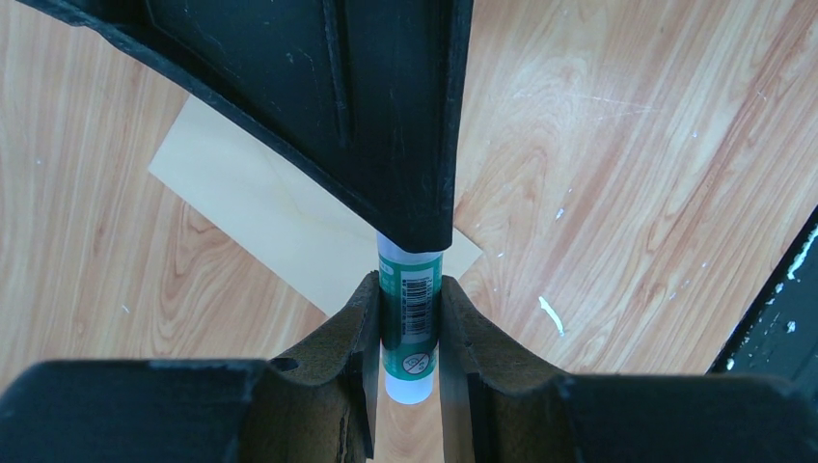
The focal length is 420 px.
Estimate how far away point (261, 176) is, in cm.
28.7
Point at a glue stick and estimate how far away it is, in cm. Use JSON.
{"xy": [410, 272], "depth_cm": 11.7}
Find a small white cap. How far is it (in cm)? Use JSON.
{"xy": [407, 393], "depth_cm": 14.3}
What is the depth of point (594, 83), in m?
0.251
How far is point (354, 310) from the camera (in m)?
0.105
